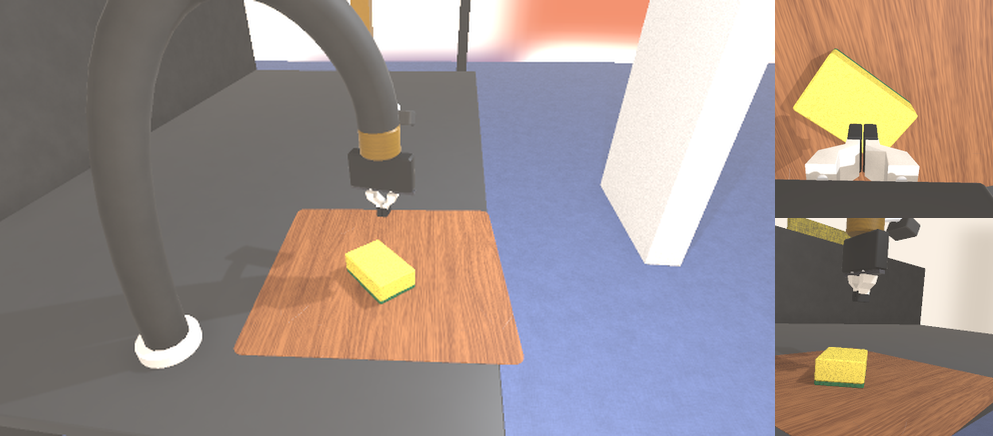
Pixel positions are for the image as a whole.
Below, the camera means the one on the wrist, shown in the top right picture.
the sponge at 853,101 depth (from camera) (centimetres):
23
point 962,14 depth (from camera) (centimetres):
24
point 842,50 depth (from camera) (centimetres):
24
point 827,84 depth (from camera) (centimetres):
22
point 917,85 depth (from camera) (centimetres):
27
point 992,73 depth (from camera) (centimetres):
27
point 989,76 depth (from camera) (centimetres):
27
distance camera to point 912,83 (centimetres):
27
